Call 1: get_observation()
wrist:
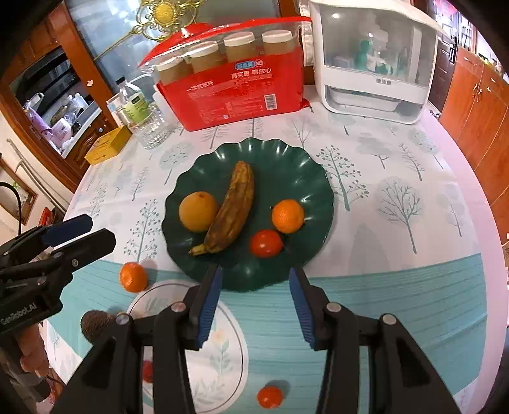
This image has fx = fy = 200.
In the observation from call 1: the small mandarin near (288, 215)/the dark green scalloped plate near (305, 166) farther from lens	the dark green scalloped plate
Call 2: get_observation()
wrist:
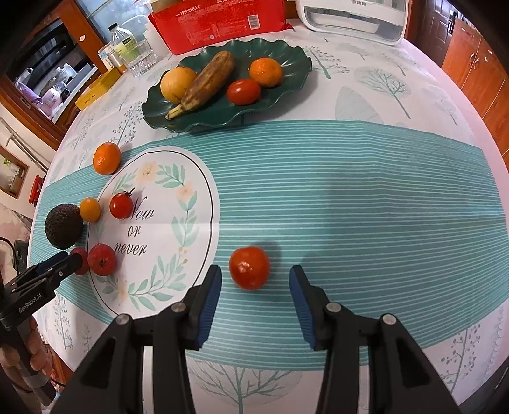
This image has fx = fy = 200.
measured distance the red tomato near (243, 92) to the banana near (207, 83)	4.9 centimetres
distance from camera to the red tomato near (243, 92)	17.6 centimetres
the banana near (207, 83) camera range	18.2 centimetres
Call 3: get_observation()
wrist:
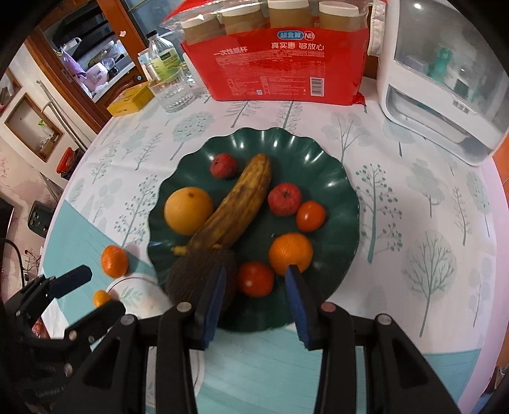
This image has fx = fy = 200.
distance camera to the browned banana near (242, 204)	18.6 centimetres
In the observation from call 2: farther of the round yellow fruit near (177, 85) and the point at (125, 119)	the point at (125, 119)
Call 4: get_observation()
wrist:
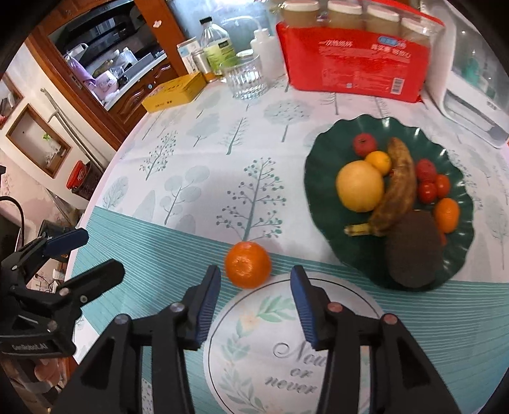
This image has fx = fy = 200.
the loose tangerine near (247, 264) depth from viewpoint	17.2 centimetres
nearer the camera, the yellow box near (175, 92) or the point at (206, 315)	the point at (206, 315)
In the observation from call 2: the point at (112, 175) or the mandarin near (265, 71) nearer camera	the mandarin near (265, 71)
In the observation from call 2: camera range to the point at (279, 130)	18.1 centimetres
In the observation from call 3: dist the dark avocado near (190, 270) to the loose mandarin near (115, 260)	14.6 centimetres
